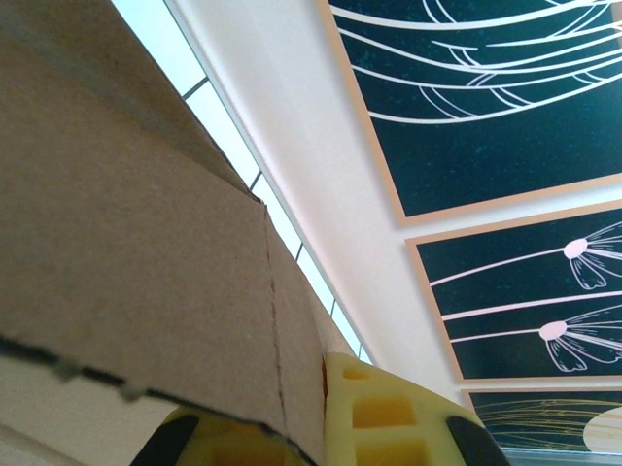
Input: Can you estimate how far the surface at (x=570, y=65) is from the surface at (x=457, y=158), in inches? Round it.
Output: 5 inches.
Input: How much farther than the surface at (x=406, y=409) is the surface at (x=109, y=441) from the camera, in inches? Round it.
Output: 5 inches.
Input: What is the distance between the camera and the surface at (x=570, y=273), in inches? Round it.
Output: 17 inches.
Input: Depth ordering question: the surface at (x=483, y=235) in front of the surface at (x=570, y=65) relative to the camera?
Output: No.
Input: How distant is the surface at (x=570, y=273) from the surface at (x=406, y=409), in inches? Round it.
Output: 19 inches.
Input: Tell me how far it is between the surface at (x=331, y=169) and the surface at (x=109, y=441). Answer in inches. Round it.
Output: 12 inches.
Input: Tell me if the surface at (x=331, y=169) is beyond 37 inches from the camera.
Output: No.
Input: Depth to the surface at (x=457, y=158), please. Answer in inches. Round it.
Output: 15 inches.
